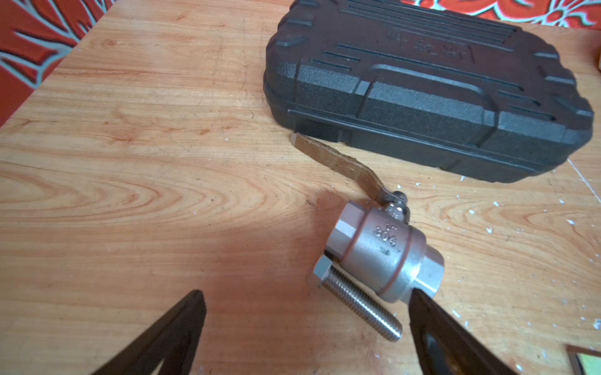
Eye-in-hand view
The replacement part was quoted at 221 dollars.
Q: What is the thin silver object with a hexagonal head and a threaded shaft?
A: A metal bolt
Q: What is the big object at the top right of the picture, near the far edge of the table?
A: A black plastic case
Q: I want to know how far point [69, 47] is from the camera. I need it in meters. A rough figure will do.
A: 0.29
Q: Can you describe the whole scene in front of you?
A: A wood-grain tabletop holds a closed black plastic case, a silver metal valve with a worn lever handle, and a hex bolt lying beside the valve. Red patterned material shows at the top corners, and the dark tips of my gripper reach in from the bottom edge.
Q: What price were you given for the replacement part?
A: The replacement part was quoted at 221 dollars.
